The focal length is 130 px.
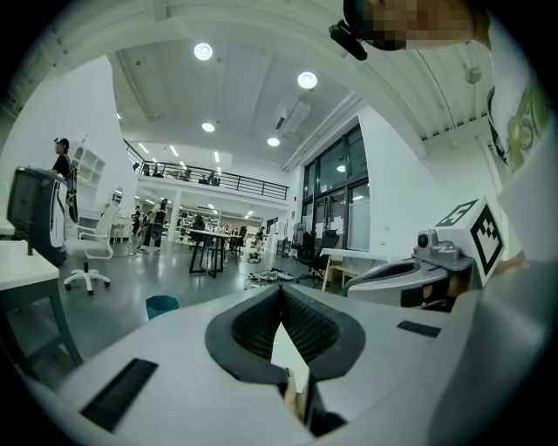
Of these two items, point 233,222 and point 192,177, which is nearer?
point 192,177

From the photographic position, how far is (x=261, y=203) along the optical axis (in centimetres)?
645.8

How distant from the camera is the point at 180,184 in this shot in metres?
4.901

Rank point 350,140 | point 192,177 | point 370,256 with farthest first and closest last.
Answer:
point 192,177
point 350,140
point 370,256

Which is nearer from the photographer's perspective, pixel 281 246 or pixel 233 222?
pixel 281 246

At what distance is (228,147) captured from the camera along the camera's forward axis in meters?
5.972

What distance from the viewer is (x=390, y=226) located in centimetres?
220.8

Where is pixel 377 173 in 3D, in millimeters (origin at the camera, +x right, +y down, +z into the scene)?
(2266, -1129, 2551)

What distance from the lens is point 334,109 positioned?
3778mm

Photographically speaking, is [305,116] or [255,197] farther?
[255,197]

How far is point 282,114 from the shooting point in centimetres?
384.6

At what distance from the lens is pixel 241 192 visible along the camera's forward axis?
5.989 metres

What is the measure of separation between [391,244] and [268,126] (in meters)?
6.190

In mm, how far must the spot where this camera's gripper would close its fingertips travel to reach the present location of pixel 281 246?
6144

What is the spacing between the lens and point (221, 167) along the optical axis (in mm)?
6605

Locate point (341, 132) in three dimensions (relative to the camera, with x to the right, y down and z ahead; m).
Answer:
(2.219, -3.211, 3.936)

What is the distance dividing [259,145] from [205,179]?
3.179m

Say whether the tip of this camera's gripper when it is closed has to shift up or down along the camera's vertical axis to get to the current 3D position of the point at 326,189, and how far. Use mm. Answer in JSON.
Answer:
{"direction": "up", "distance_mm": 1295}

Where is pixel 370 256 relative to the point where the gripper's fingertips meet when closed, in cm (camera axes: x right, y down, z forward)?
(117.6, 39.4, 138.7)

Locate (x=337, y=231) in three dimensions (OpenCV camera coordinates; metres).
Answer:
(1.890, 0.289, 4.046)

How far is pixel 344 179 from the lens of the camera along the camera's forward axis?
3.862 m

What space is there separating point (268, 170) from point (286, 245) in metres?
4.110

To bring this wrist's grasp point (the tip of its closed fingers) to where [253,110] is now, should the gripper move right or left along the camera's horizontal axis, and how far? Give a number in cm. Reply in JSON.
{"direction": "left", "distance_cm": 105.1}

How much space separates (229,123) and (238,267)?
5.995 m

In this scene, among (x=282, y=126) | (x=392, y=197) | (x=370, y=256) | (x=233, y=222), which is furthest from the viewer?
(x=233, y=222)

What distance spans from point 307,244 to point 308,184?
9.583ft

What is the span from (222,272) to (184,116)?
6576 millimetres
